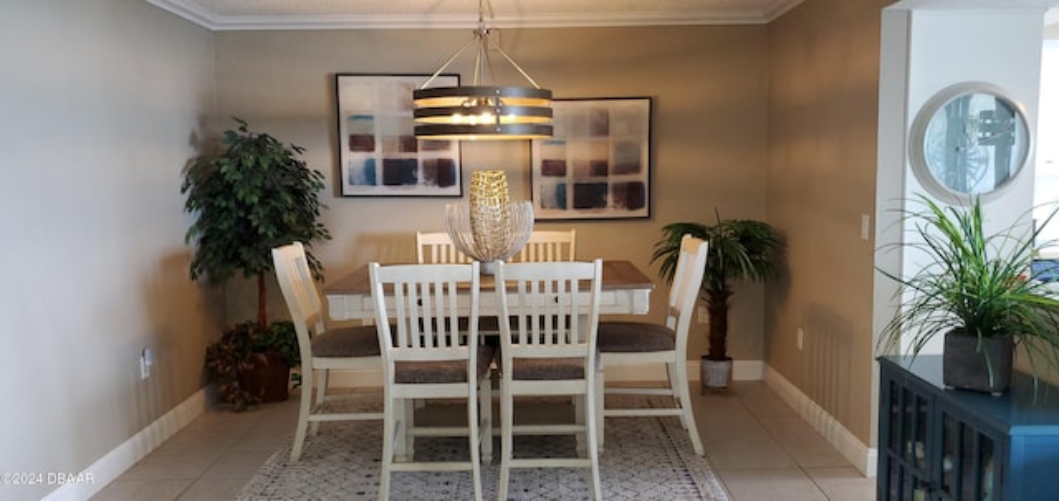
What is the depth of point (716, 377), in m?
4.324
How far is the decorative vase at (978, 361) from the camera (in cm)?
185.1
